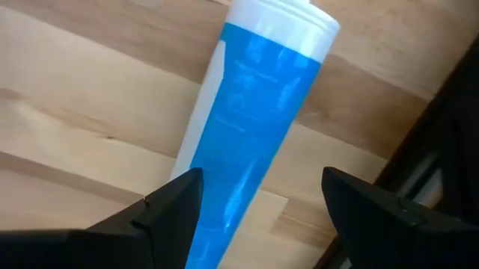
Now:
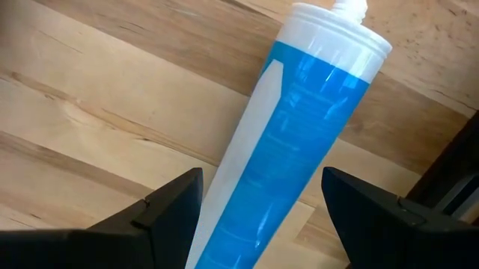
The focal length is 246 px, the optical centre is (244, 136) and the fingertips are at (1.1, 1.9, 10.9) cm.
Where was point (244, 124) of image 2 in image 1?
[193, 111]
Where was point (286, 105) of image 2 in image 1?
[236, 90]
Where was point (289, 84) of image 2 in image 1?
[237, 68]
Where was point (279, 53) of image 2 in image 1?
[227, 34]
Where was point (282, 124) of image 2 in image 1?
[232, 107]
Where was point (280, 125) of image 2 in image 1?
[230, 109]
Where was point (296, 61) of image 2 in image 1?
[244, 42]
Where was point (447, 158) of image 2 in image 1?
[410, 142]
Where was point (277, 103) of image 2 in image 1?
[221, 83]
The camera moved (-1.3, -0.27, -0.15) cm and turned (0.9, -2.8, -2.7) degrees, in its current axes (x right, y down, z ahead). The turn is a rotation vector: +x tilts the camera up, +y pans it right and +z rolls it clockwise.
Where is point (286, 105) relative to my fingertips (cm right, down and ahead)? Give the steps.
In image 1: (236, 90)
Lens distortion: small
Corrected for the turn = (236, 90) rotated by (-0.9, 2.8, 2.7) degrees = (250, 94)
Disparity in x = 250 - 286 = -36 px
Pixels from centre = 250 - 244 = 6 px
Depth = (focal length * move right - pixels from centre * move ahead) / disparity = (246 * (-1.3) - 6 * (-0.15)) / (-36) = (-319.8 - (-0.9)) / (-36) = -318.9 / (-36) = 8.9 cm
Right of the camera = (x - centre x) * depth / focal length = (286 - 244) * 8.9 / 246 = 1.5 cm
Down from the camera = (y - centre y) * depth / focal length = (105 - 136) * 8.9 / 246 = -1.1 cm
From the fingertips = (right, down, depth) - fingertips = (1.5, -1.1, 8.9) - (1.1, 1.9, 10.9) = (0.4, -3.0, -2.0) cm
Between the fingers? no
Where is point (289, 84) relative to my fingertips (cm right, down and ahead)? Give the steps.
In image 1: (237, 68)
Lens distortion: small
Corrected for the turn = (237, 68) rotated by (-0.9, 2.8, 2.7) degrees = (252, 72)
Disparity in x = 252 - 289 = -37 px
Pixels from centre = 252 - 244 = 8 px
Depth = (focal length * move right - pixels from centre * move ahead) / disparity = (246 * (-1.3) - 8 * (-0.15)) / (-37) = (-319.8 - (-1.2)) / (-37) = -318.6 / (-37) = 8.6 cm
Right of the camera = (x - centre x) * depth / focal length = (289 - 244) * 8.6 / 246 = 1.6 cm
Down from the camera = (y - centre y) * depth / focal length = (84 - 136) * 8.6 / 246 = -1.8 cm
From the fingertips = (right, down, depth) - fingertips = (1.6, -1.8, 8.6) - (1.1, 1.9, 10.9) = (0.5, -3.7, -2.3) cm
Between the fingers? no
